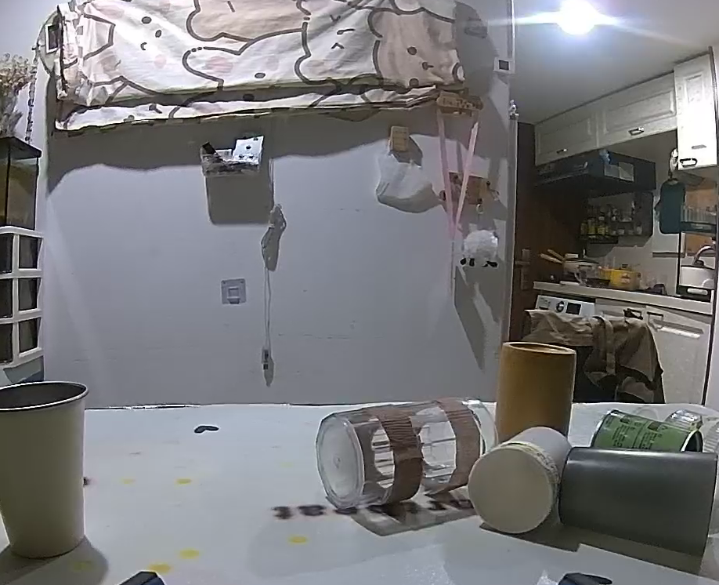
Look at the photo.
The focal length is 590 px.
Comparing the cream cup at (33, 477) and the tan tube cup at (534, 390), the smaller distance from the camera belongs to the cream cup.
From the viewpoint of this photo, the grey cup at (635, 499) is 0.36 metres away.
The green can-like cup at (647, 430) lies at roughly 0.44 metres from the camera.
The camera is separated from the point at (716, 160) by 2.03 metres.
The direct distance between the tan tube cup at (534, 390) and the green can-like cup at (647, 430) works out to 0.11 metres.
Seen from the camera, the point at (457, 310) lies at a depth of 1.46 metres.
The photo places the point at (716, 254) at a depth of 2.04 metres.
